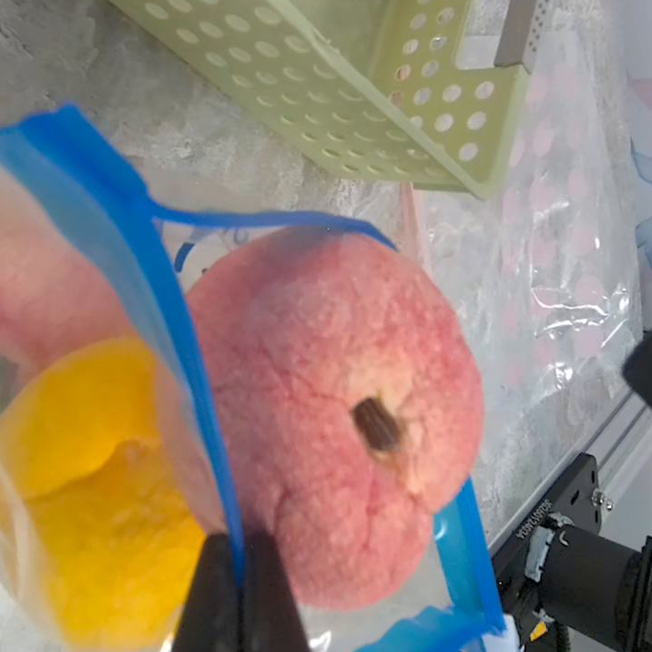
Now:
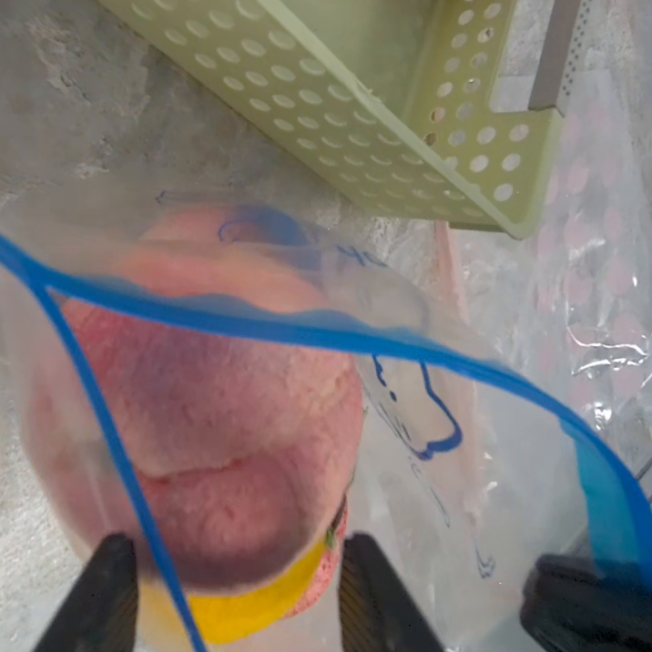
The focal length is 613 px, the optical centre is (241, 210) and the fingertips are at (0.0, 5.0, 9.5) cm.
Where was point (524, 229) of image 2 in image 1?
[488, 190]
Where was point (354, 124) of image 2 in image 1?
[314, 79]
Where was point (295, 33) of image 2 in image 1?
out of view
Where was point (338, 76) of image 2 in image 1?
[295, 26]
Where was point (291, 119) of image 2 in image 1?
[249, 75]
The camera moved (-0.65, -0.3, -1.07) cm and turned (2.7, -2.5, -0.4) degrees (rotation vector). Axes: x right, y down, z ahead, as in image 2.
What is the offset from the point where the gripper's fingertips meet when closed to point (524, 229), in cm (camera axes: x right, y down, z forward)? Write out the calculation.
Match in image 1: (488, 190)
Lens distortion: small
Without the rotation = (488, 190) rotated by (-2.7, 2.5, 0.4) degrees = (520, 221)
Shift in y = 221 - 229 = -8 px, too small to triangulate
Estimated depth ≈ 27.5 cm
Right of the camera = (x - centre x) × depth / focal length = (524 - 241) × 27.5 / 613 = 12.7 cm
Down from the camera = (y - centre y) × depth / focal length = (229 - 210) × 27.5 / 613 = 0.9 cm
From the fingertips = (right, down, depth) - fingertips = (12.7, 0.9, 27.5) - (0.0, 5.0, 9.5) = (12.7, -4.1, 18.0) cm
Between the fingers? no
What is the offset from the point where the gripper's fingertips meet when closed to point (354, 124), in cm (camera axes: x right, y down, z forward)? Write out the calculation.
Match in image 1: (314, 79)
Lens distortion: small, but non-square pixels can throw off triangulation
Estimated depth ≈ 22.9 cm
Right of the camera ≈ 4.2 cm
Down from the camera ≈ -3.0 cm
From the fingertips = (right, down, depth) - fingertips = (4.2, -3.0, 22.9) - (0.0, 5.0, 9.5) = (4.2, -8.0, 13.4) cm
Between the fingers? no
